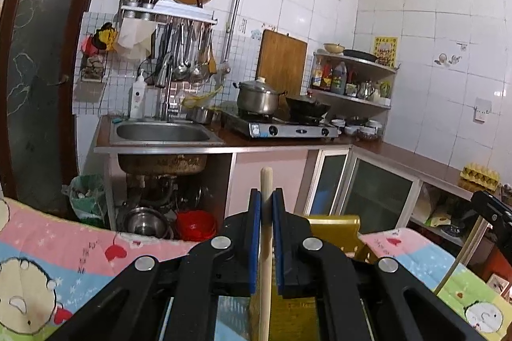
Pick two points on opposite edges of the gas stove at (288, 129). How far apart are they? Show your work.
Physical size ≈ 75.1 cm
Edges: (222, 118), (336, 137)
Apparent size = √((336 − 222)² + (137 − 118)²) = 116 px
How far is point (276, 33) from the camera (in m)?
1.70
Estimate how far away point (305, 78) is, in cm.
199.3
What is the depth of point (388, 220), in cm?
136.9
